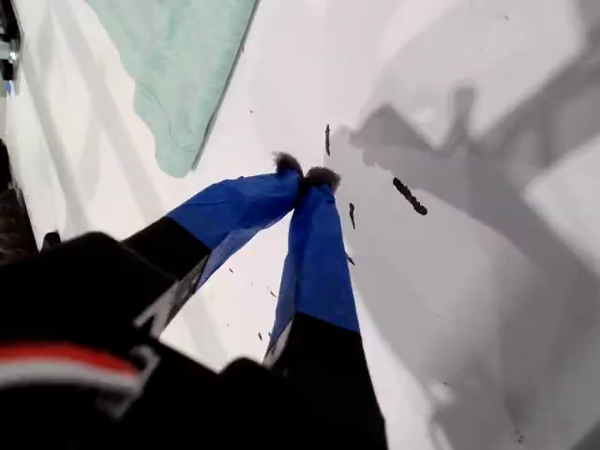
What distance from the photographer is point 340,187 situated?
157mm

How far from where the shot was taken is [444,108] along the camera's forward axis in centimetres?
11.9

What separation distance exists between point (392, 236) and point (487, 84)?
54 millimetres

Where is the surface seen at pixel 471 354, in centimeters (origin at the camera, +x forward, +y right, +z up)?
(14.0, 5.3, -3.9)

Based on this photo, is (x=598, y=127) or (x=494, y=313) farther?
(x=494, y=313)

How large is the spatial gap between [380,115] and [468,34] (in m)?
0.03

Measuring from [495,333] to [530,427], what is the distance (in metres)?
0.03

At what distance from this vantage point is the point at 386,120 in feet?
0.44

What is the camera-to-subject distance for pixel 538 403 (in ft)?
0.42

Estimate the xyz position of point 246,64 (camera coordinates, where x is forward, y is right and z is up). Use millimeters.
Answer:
(175, -19, 61)

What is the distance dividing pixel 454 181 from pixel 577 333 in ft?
0.16

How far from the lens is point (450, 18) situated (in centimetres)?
11.1

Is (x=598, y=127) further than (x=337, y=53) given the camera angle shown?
No

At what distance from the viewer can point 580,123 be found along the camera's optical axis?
97 millimetres

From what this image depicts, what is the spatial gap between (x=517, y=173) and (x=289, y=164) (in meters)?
0.08

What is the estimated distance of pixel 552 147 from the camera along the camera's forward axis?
103 mm

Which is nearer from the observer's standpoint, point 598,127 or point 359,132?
point 598,127

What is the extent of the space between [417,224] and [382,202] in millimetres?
14

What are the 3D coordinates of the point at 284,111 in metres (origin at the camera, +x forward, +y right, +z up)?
(0.166, -0.005, 0.041)

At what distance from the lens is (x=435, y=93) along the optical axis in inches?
4.71

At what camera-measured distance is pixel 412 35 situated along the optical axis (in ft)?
0.39
